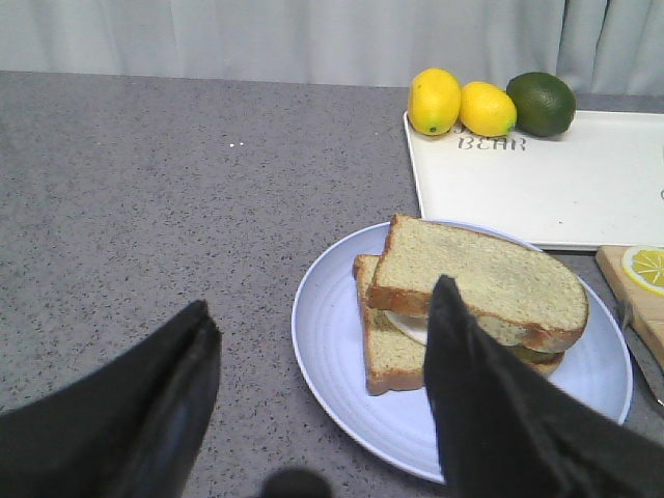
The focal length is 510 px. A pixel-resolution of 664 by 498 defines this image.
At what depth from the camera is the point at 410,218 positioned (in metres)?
0.394

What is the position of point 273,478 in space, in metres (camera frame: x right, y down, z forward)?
(-0.034, 0.146, 0.295)

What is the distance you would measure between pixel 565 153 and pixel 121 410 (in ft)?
2.002

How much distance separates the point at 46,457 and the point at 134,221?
1.442ft

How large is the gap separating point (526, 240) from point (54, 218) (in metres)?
0.434

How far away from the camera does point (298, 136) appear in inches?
23.98

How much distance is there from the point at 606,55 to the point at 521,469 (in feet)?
2.503

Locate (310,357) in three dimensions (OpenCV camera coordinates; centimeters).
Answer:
(-1.5, 8.8, 34.2)

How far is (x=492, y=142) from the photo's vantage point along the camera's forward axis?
0.606 meters

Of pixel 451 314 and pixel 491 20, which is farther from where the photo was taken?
pixel 491 20

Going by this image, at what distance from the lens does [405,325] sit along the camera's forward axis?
1.152 feet

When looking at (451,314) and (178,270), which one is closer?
(451,314)

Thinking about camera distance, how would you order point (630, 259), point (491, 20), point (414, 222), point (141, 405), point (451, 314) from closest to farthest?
point (141, 405) < point (451, 314) < point (414, 222) < point (630, 259) < point (491, 20)

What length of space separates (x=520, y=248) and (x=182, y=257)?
27.6 cm

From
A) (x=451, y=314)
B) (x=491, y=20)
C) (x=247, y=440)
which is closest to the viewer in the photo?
(x=451, y=314)

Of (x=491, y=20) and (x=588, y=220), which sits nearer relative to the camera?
(x=588, y=220)

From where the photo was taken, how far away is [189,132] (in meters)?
0.607

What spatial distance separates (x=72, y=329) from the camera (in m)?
0.374

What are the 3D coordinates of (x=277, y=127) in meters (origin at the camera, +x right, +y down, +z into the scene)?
(-0.068, -0.121, 0.623)

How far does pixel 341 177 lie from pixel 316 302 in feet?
0.635

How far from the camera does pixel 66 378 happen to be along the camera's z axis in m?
0.342

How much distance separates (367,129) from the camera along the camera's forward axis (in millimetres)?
628

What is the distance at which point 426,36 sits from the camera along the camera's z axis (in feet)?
2.239
